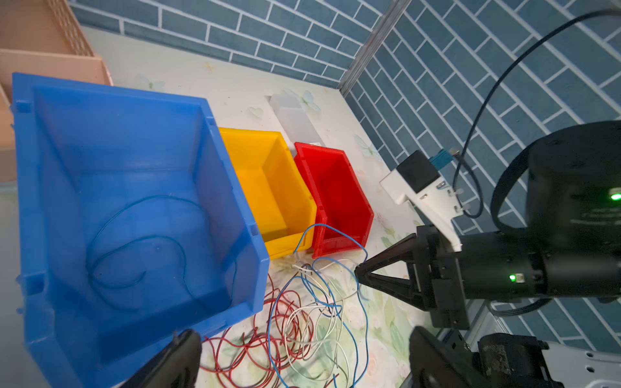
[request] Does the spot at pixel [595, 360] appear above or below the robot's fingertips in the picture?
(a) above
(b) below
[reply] (b) below
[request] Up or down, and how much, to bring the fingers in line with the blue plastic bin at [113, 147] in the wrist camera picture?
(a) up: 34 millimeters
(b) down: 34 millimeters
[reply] (a) up: 34 millimeters
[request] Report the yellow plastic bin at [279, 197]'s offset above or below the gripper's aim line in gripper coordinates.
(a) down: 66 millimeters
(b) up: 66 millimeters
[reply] (a) down: 66 millimeters
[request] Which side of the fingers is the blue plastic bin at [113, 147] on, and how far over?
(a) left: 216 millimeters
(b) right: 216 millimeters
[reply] (a) left: 216 millimeters
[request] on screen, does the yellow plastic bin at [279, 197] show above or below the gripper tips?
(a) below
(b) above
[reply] (b) above
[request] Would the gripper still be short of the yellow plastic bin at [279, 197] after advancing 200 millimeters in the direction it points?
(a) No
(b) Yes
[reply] (b) Yes
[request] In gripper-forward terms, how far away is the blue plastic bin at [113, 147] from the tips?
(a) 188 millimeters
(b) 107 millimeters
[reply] (a) 188 millimeters
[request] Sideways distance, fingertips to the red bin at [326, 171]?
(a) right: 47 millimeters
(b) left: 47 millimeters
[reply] (a) right: 47 millimeters
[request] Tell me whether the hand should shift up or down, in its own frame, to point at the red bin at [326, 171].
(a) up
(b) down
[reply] (b) down
